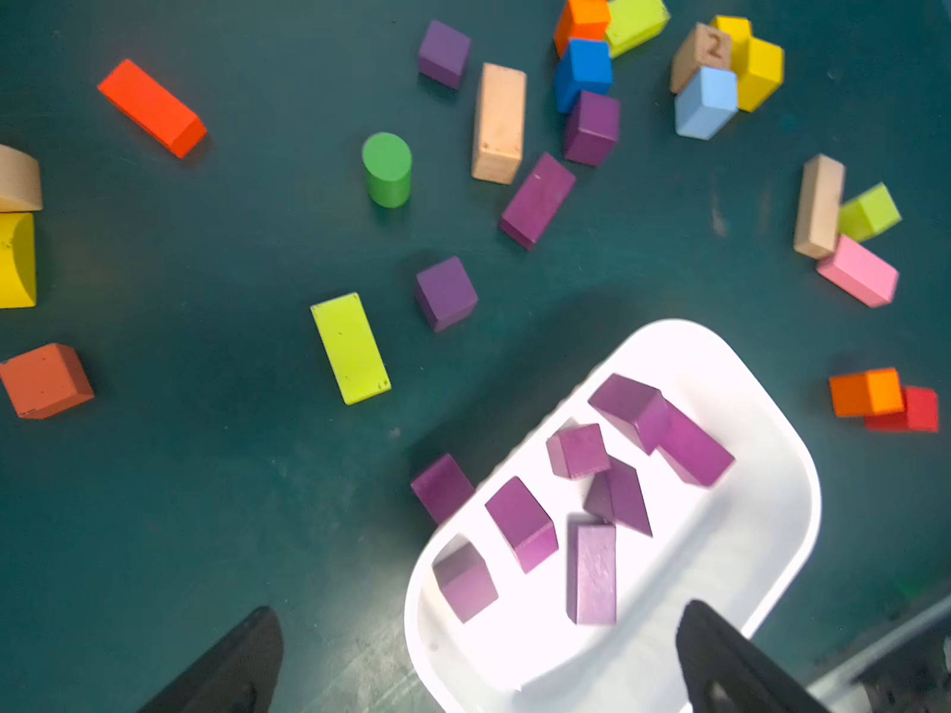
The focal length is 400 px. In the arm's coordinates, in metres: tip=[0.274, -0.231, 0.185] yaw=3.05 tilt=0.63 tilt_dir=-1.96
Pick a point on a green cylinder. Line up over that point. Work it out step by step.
Green cylinder: at (387, 170)
Where the gripper would land: (426, 510)
Offset right in the image ≈ -0.028 m
Offset up in the image ≈ 0.191 m
Image right, in the arm's axes = (cos(yaw), sin(yaw)) = (cos(3.05), sin(3.05)) = (-0.996, 0.091)
Image up, in the arm's axes = (-sin(yaw), cos(yaw)) = (-0.091, -0.996)
Move = offset right × image right + offset up × image up = -0.028 × (-0.996, 0.091) + 0.191 × (-0.091, -0.996) = (0.011, -0.193) m
New position = tip + move = (0.274, -0.231) + (0.011, -0.193) = (0.285, -0.424) m
Distance to move = √(0.011² + (-0.193)²) = 0.193 m
Lined up to begin with (within 0.02 m)? 0.193 ≥ 0.02, so no
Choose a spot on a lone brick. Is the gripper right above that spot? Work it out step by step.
Lone brick: at (442, 487)
Where the gripper would land: (426, 510)
Offset right in the image ≈ 0.009 m
Offset up in the image ≈ 0.012 m
Image right, in the arm's axes = (cos(yaw), sin(yaw)) = (cos(3.05), sin(3.05)) = (-0.996, 0.091)
Image up, in the arm's axes = (-sin(yaw), cos(yaw)) = (-0.091, -0.996)
Move = offset right × image right + offset up × image up = 0.009 × (-0.996, 0.091) + 0.012 × (-0.091, -0.996) = (-0.010, -0.011) m
New position = tip + move = (0.274, -0.231) + (-0.010, -0.011) = (0.264, -0.242) m
Distance to move = √((-0.010)² + (-0.011)²) = 0.015 m
Lined up (within 0.02 m)? 0.015 < 0.02, so yes
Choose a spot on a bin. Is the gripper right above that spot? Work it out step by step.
Bin: at (717, 556)
Where the gripper would land: (426, 510)
Offset right in the image ≈ 0.200 m
Offset up in the image ≈ -0.036 m
Image right, in the arm's axes = (cos(yaw), sin(yaw)) = (cos(3.05), sin(3.05)) = (-0.996, 0.091)
Image up, in the arm's axes = (-sin(yaw), cos(yaw)) = (-0.091, -0.996)
Move = offset right × image right + offset up × image up = 0.200 × (-0.996, 0.091) + (-0.036) × (-0.091, -0.996) = (-0.196, 0.054) m
New position = tip + move = (0.274, -0.231) + (-0.196, 0.054) = (0.078, -0.177) m
Distance to move = √((-0.196)² + 0.054²) = 0.203 m
Lined up (within 0.02 m)? 0.203 ≥ 0.02, so no
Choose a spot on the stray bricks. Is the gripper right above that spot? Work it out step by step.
Stray bricks: at (537, 200)
Where the gripper would land: (426, 510)
Offset right in the image ≈ 0.075 m
Offset up in the image ≈ 0.193 m
Image right, in the arm's axes = (cos(yaw), sin(yaw)) = (cos(3.05), sin(3.05)) = (-0.996, 0.091)
Image up, in the arm's axes = (-sin(yaw), cos(yaw)) = (-0.091, -0.996)
Move = offset right × image right + offset up × image up = 0.075 × (-0.996, 0.091) + 0.193 × (-0.091, -0.996) = (-0.092, -0.185) m
New position = tip + move = (0.274, -0.231) + (-0.092, -0.185) = (0.182, -0.416) m
Distance to move = √((-0.092)² + (-0.185)²) = 0.207 m
Lined up (within 0.02 m)? 0.207 ≥ 0.02, so no
